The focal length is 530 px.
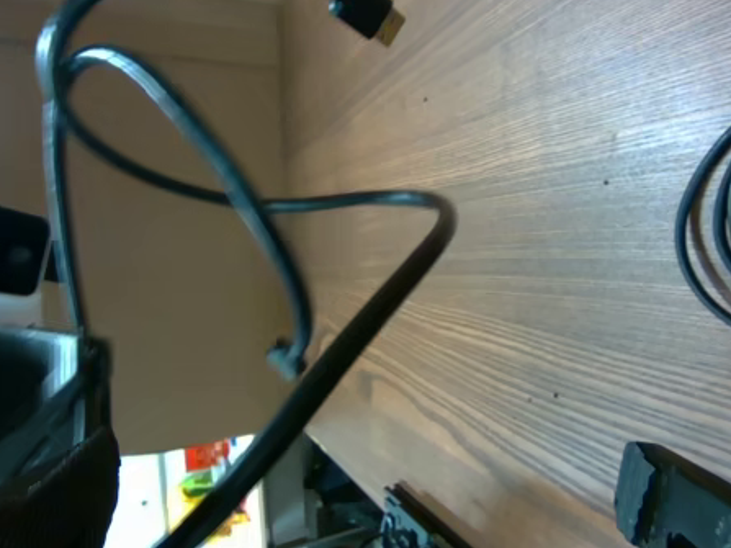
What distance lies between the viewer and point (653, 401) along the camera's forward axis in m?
0.314

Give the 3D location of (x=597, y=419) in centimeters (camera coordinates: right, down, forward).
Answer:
(15.7, 9.9, 35.5)

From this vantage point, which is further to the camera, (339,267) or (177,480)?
(177,480)

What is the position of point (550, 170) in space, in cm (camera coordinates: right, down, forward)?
(13.2, -7.4, 37.6)

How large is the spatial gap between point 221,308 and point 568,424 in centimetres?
69.9

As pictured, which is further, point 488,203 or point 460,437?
point 460,437

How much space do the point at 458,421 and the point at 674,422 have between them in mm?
237

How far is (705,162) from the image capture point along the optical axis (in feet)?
0.888

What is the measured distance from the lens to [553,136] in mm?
372

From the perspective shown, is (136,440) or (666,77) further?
(136,440)

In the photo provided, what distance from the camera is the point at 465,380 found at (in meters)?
0.497

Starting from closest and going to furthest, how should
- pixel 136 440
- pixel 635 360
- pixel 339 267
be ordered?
1. pixel 635 360
2. pixel 339 267
3. pixel 136 440

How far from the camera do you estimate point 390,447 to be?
0.666 meters

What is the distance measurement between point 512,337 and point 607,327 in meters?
0.097

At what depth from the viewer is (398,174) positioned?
1.930ft

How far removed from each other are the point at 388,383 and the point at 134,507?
83.12 inches

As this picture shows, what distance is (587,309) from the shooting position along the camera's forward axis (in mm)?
356

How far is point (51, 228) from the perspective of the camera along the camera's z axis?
270 mm

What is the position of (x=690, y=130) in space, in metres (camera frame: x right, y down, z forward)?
(0.175, -0.078, 0.280)

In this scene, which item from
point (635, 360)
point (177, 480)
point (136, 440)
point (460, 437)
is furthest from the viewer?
point (177, 480)

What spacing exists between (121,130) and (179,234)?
192 millimetres

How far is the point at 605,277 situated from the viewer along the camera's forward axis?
0.340m

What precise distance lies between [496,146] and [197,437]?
2.569ft
